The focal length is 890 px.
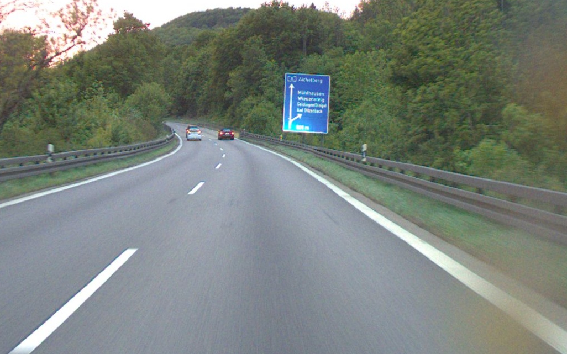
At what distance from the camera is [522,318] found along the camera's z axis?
789 centimetres

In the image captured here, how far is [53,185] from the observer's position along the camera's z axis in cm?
2796

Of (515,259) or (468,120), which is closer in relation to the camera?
(515,259)

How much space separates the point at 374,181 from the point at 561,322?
60.3 ft

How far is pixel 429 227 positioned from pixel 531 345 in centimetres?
879

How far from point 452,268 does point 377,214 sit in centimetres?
735

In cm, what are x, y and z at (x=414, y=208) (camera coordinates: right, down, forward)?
(257, 58, 1754)

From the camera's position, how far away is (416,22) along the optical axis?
49953 mm

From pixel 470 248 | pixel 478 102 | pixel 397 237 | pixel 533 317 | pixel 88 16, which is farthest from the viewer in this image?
pixel 88 16

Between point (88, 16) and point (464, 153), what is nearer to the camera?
point (464, 153)

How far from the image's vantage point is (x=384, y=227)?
15.6m

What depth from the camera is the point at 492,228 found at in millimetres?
12781

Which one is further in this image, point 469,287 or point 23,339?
point 469,287

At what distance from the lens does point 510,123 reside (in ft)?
137

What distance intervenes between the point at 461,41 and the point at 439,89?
3.52 meters

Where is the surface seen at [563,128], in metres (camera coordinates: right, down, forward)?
(10.75, -1.77, 34.23)

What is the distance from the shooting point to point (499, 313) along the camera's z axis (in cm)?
803

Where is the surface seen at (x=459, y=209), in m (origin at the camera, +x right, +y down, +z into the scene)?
(3.26, 0.57, 16.63)

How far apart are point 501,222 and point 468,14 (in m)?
32.7

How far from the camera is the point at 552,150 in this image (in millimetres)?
33651

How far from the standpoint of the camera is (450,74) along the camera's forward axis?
137 ft

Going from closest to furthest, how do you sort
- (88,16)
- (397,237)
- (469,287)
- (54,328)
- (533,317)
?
(54,328) < (533,317) < (469,287) < (397,237) < (88,16)

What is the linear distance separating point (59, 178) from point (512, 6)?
24.0 meters
